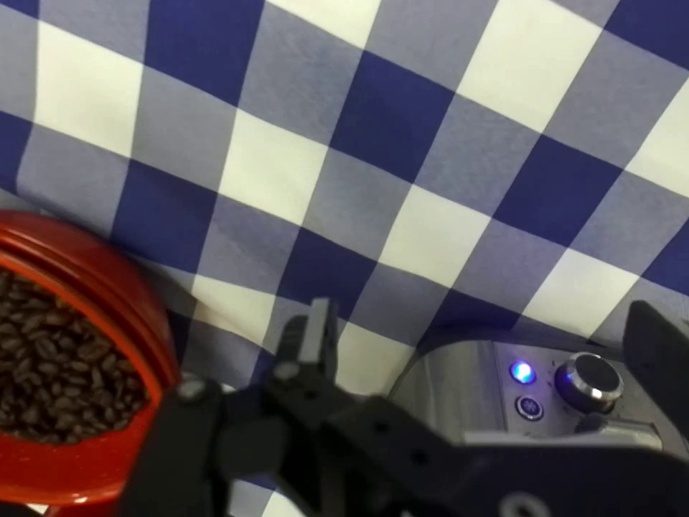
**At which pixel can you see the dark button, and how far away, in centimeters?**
<528, 408>, 20.8 cm

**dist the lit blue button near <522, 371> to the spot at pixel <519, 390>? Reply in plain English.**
1.1 cm

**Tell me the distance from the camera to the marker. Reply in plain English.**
I don't see any marker in this image.

